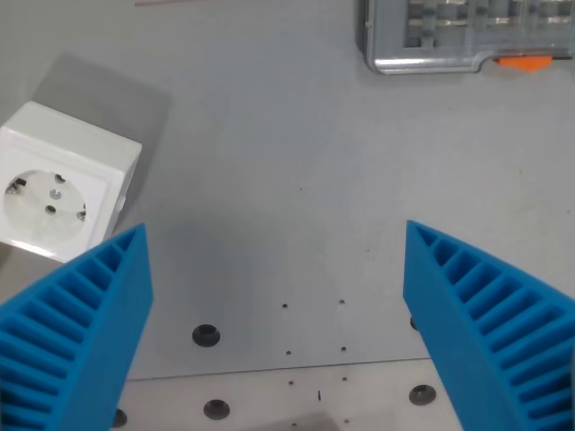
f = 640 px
range to the surface at (244,356) ... 0.420 metres
the surface at (378,414) to the surface at (219,110) depth separation ... 0.091 metres
lens-to-surface at (173,335) distance ... 0.411 metres
farther object (the surface at (358,17) | the surface at (387,286)) ... The surface at (387,286)
